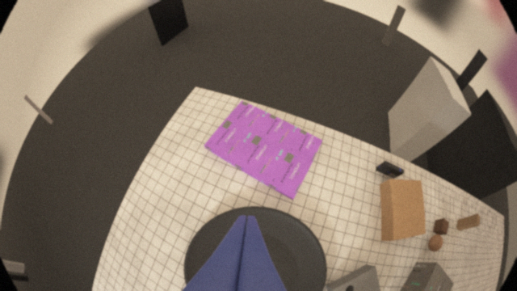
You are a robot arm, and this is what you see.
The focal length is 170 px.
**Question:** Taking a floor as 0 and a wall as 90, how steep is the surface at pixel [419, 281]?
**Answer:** Approx. 90°

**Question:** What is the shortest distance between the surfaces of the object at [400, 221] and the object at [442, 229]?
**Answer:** Approx. 85 millimeters

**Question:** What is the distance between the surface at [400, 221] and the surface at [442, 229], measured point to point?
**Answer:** Approx. 180 millimeters

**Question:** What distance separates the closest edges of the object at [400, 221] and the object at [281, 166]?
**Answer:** Approx. 163 millimeters

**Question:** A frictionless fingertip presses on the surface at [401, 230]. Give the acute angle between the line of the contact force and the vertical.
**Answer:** Approx. 0°

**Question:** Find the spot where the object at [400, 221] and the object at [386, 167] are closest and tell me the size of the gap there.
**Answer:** Approx. 15 millimeters

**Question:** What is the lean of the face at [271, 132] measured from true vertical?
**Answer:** Approx. 90°

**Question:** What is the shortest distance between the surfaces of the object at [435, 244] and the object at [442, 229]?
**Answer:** Approx. 12 millimeters

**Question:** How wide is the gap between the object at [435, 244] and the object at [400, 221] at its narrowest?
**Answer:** Approx. 56 millimeters

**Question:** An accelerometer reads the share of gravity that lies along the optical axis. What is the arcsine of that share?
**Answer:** Approx. 62°

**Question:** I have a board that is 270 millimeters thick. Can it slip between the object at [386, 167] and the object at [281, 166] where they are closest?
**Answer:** No

